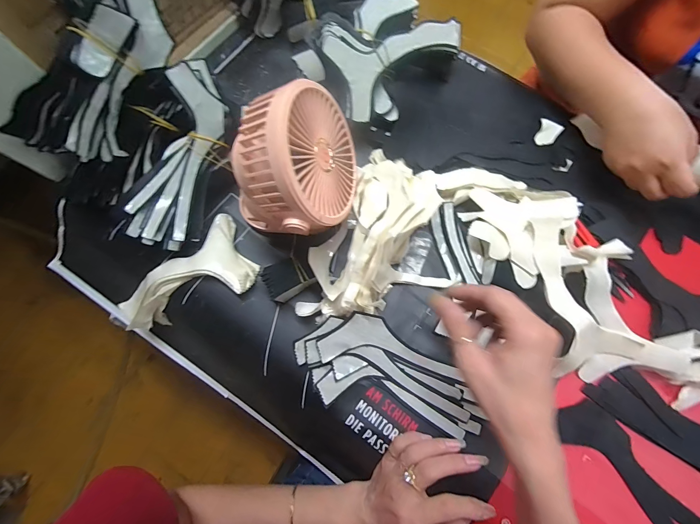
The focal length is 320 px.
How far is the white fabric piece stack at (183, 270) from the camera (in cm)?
39.9
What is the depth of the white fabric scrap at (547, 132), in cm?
42.7
